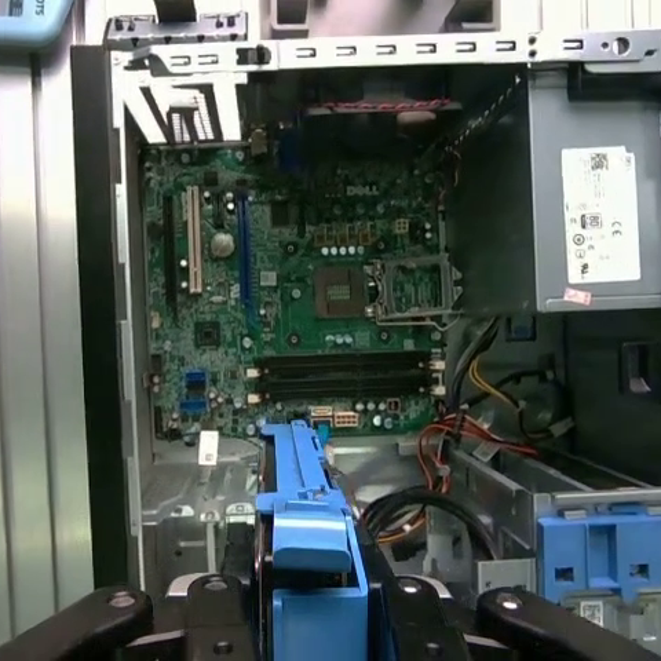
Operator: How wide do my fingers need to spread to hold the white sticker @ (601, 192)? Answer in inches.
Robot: Roughly 1.7 in
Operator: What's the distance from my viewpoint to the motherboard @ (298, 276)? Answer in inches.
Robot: Roughly 17.9 in
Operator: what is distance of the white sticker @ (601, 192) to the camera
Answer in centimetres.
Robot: Roughly 31.3 cm
